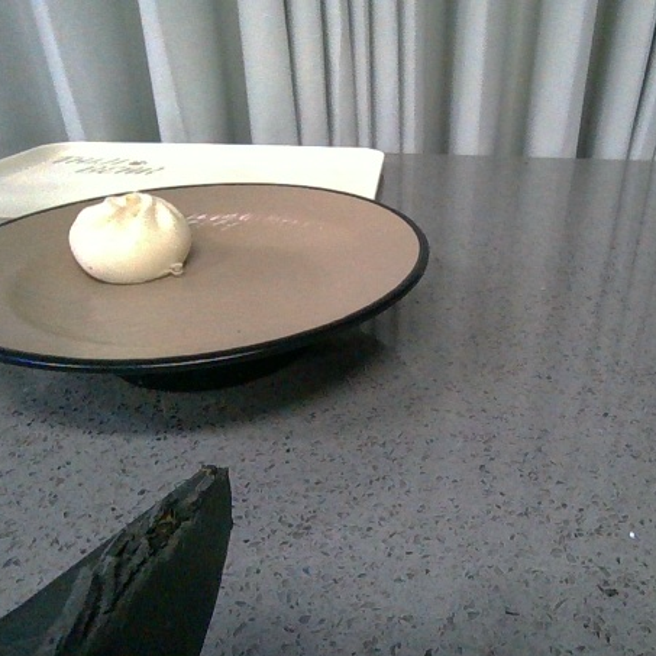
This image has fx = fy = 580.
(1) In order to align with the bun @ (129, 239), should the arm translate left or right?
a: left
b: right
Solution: a
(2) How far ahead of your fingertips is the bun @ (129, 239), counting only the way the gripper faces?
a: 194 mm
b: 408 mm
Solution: a
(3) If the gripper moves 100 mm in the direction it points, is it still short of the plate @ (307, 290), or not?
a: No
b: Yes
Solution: b
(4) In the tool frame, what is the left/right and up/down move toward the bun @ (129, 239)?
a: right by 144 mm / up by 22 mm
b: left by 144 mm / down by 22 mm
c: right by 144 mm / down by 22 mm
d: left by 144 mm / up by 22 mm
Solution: b
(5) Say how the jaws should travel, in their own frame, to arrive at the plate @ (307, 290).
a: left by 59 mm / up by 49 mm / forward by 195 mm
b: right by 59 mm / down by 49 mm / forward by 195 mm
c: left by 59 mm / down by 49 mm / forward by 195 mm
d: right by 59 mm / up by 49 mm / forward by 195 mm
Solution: c
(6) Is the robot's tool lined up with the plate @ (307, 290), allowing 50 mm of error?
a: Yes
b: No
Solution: b
